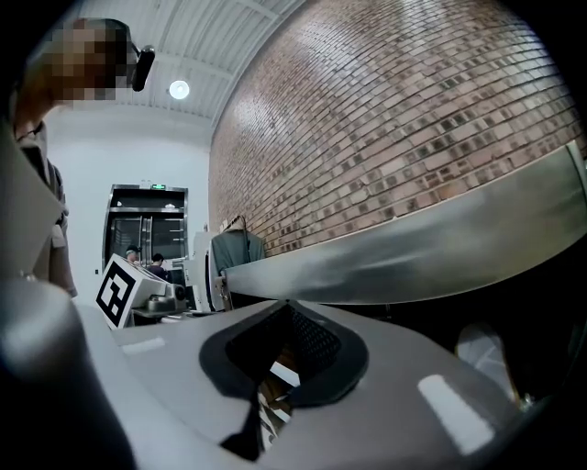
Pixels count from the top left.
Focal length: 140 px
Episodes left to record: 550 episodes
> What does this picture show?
A fisheye view from a gripper shows an indoor space with a brick wall, a long metallic panel, hanging clothes, a black-and-white marker and a person wearing a head-mounted device.
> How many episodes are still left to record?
There are 550 episodes left to record.
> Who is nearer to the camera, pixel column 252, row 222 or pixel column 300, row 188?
pixel column 300, row 188
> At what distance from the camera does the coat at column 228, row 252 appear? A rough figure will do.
around 98 centimetres
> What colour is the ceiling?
The ceiling is white.
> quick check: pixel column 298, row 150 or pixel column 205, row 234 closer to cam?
pixel column 298, row 150
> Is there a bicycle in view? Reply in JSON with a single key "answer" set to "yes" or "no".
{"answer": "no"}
